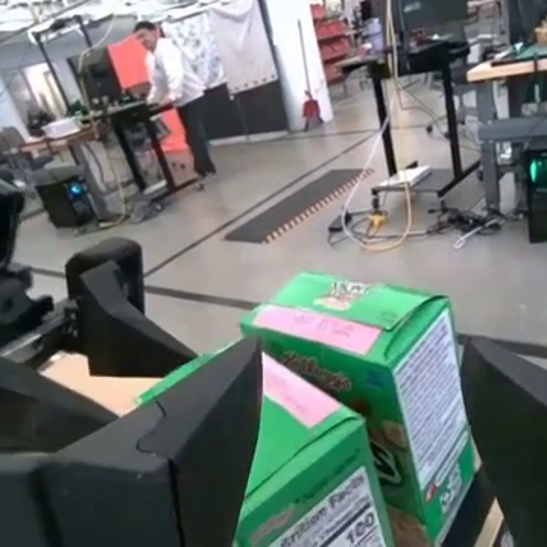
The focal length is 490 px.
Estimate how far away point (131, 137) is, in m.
4.59
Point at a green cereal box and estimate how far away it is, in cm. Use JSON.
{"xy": [362, 335], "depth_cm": 16.4}
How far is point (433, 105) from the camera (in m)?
4.20
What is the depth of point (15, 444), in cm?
19.2
